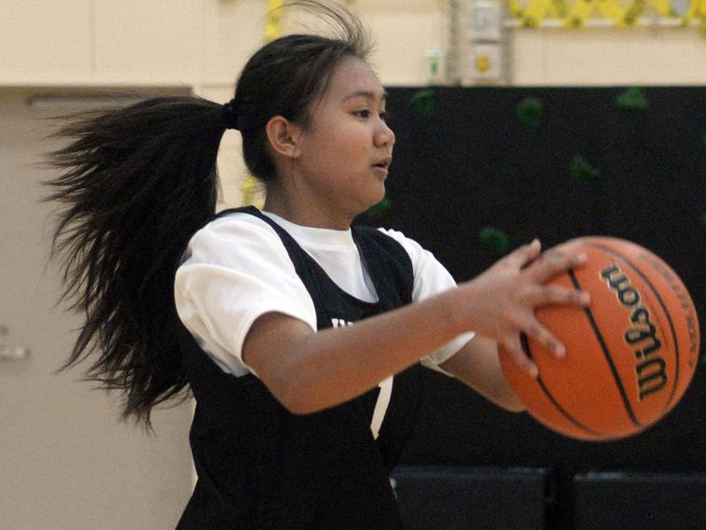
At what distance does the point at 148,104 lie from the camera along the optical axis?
15.9 feet

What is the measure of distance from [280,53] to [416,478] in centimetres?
527

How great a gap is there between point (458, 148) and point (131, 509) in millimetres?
2291

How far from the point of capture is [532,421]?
32.7 ft

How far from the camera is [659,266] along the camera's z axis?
3853 mm

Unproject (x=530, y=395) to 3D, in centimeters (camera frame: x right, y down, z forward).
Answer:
(27, 20, 373)

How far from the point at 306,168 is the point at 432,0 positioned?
5885mm

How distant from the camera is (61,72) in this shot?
10428 millimetres

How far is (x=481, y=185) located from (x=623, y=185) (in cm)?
59

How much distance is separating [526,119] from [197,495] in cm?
593

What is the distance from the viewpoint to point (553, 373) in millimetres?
3557

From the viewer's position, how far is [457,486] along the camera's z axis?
938cm

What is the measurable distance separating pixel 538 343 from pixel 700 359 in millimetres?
6481

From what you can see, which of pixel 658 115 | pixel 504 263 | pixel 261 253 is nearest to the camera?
pixel 504 263

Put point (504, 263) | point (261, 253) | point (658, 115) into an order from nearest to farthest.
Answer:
1. point (504, 263)
2. point (261, 253)
3. point (658, 115)

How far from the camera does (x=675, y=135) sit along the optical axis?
9830 mm

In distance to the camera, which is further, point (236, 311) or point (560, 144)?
point (560, 144)

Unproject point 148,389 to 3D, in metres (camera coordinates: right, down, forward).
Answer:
(-0.40, 0.24, 4.74)

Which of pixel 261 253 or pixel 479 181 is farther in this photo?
pixel 479 181

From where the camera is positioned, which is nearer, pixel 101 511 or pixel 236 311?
pixel 236 311

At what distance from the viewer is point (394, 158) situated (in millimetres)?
10148

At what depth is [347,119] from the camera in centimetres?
414

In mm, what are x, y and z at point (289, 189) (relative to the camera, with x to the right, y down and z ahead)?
(-111, -131, 4274)
